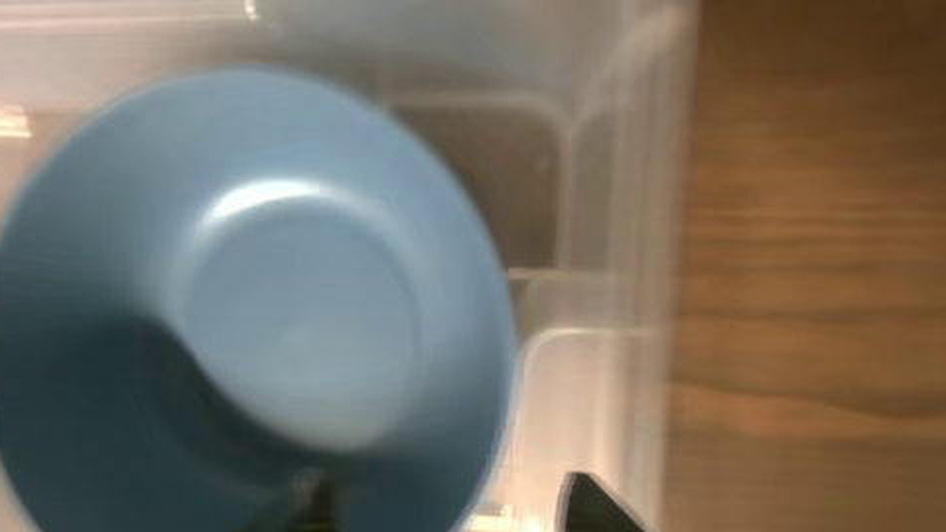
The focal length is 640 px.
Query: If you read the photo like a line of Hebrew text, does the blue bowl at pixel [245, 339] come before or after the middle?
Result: after
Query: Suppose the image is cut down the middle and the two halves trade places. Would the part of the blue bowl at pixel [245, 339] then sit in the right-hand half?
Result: yes
